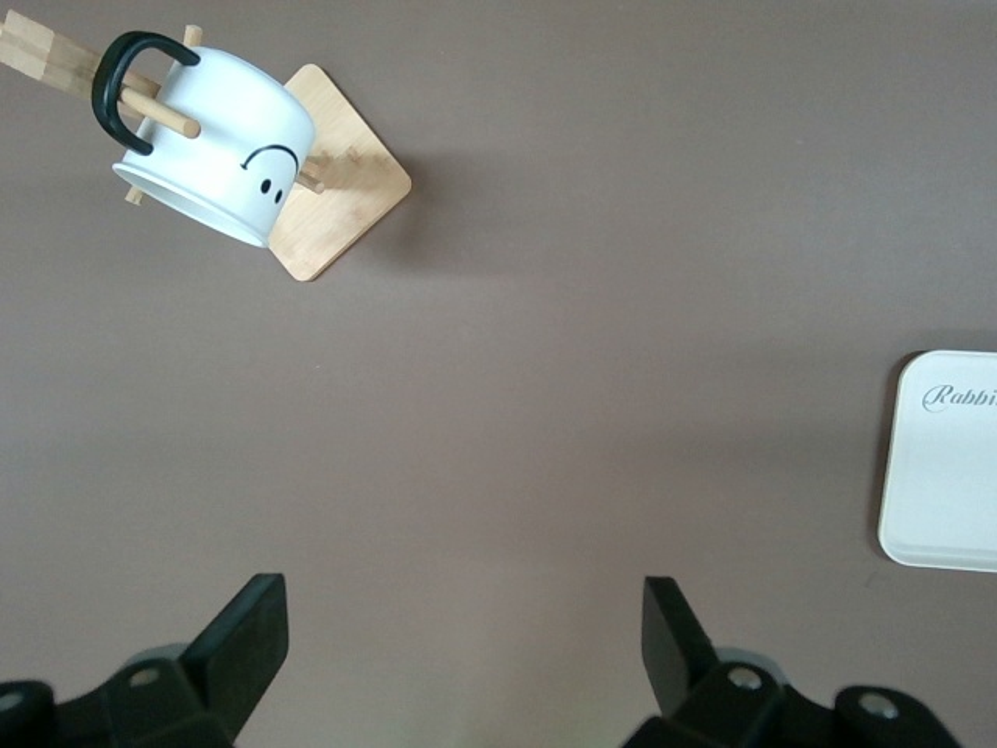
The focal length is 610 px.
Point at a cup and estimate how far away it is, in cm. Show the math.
Pixel: (226, 178)
Edges: (162, 202), (228, 54)
Apparent size = √((228 - 162)² + (202 - 54)²) = 162 px
Physical size ≈ 9.7 cm
Depth = focal length · physical size / apparent size = 610 · 9.7 / 162 = 36.5 cm
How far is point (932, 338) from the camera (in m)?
0.59
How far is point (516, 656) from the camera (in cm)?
67.9
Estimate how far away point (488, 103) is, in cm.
59.7
